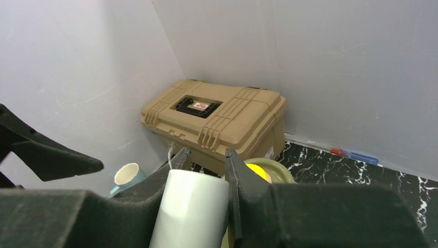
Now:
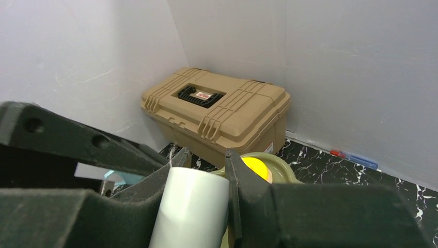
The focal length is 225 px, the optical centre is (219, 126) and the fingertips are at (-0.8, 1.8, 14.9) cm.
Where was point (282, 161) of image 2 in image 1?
[281, 166]
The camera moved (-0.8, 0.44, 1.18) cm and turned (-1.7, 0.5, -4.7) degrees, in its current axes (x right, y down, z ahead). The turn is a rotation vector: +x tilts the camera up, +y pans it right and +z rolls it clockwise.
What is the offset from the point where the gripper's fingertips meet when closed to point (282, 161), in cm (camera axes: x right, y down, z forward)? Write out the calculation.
Match in image 1: (281, 166)
Lens distortion: small
Without the rotation = (281, 166) rotated by (1.7, -0.5, 4.7) degrees = (275, 164)
Disparity in x = 275 − 282 = -7 px, too small to triangulate
Depth by eye ≈ 33.9 cm
Right of the camera = (x − centre x) × depth / focal length = (282 − 219) × 33.9 / 225 = 9.5 cm
Down from the camera = (y − centre y) × depth / focal length = (161 − 126) × 33.9 / 225 = 5.3 cm
From the fingertips = (right, down, depth) − fingertips = (9.5, 5.3, 33.9) − (-0.8, 1.8, 14.9) = (10.3, 3.5, 19.0) cm
Would closing now pinch that exact spot? no
